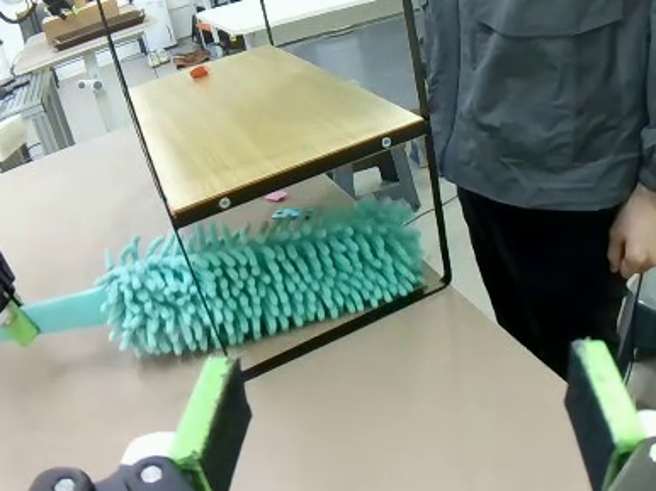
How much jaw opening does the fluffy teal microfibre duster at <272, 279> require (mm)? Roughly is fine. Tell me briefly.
Around 92 millimetres, I'd say.
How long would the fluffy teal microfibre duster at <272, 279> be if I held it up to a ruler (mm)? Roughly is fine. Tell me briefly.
About 289 millimetres.
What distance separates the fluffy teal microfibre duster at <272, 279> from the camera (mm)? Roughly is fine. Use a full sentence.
The fluffy teal microfibre duster at <272, 279> sits about 519 millimetres away.
